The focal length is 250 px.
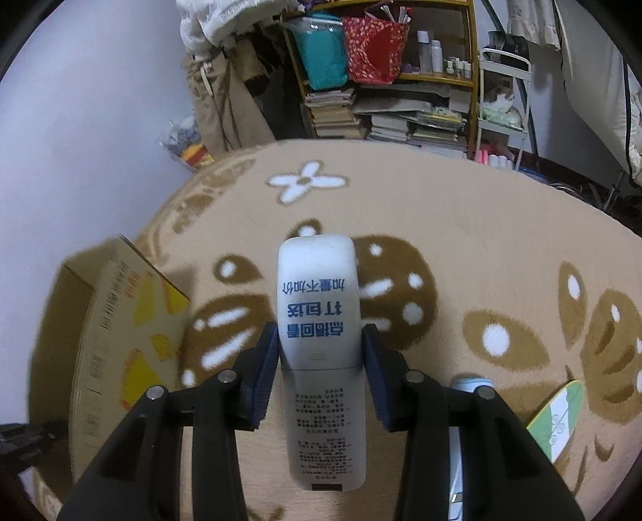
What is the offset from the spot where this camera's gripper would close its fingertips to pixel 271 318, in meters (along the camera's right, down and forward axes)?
(-0.042, 0.007, 0.077)

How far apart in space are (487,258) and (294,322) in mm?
194

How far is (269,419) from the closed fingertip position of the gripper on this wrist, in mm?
93

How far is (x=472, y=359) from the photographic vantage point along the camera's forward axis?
152 millimetres

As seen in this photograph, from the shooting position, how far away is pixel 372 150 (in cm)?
33.4

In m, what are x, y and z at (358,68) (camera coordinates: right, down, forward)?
(0.128, -0.655, 0.612)

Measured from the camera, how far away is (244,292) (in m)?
0.23

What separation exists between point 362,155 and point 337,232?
0.16m

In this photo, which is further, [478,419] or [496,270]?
[496,270]

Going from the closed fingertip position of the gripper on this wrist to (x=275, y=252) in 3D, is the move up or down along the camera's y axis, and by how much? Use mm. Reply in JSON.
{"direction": "up", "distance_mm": 51}

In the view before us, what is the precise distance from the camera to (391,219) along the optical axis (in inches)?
9.53

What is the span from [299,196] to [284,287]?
0.20 metres

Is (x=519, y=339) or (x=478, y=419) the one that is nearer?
(x=478, y=419)

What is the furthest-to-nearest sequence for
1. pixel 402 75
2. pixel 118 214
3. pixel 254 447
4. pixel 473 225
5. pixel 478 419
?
pixel 118 214 > pixel 402 75 > pixel 473 225 > pixel 254 447 > pixel 478 419

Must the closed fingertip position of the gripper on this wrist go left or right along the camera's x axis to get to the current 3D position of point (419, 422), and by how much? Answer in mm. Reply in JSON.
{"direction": "right", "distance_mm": 26}

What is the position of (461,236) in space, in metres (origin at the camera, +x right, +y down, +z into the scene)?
(0.139, -0.031, 0.215)

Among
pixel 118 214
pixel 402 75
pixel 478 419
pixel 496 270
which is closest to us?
pixel 478 419

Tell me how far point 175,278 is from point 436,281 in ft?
0.91

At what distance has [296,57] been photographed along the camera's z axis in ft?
2.27

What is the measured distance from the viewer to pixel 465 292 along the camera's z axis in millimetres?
182

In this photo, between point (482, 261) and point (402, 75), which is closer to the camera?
point (482, 261)

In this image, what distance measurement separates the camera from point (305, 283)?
0.367 feet

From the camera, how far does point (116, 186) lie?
0.77 metres

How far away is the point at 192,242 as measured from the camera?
11.44 inches

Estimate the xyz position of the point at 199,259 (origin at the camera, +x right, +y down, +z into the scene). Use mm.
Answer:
(-142, -10, 266)

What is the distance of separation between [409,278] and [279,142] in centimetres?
38.1

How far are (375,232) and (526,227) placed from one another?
181 millimetres
